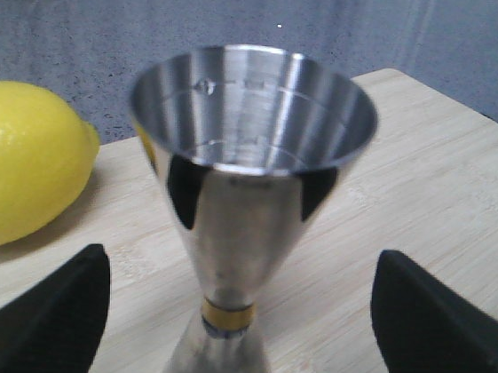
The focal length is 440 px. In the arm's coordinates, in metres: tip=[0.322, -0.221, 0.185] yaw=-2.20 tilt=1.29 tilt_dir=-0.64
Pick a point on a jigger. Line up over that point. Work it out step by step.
Jigger: at (251, 130)
Spot straight below the gripper: (235, 333)
Gap right in the image ≈ -0.002 m
Gap up in the image ≈ 0.016 m
Image right, in the arm's axes = (cos(yaw), sin(yaw)) = (cos(-2.20), sin(-2.20)) = (-0.589, -0.808)
Image up, in the arm's axes = (-sin(yaw), cos(yaw)) = (0.808, -0.589)
Move = gap right × image right + gap up × image up = -0.002 × (-0.589, -0.808) + 0.016 × (0.808, -0.589) = (0.014, -0.008) m
Target = tip + move = (0.322, -0.221) + (0.014, -0.008) = (0.336, -0.229) m
Distance to move = √(0.014² + (-0.008)²) = 0.016 m
Already lined up (within 0.02 m)? 0.016 < 0.02, so yes
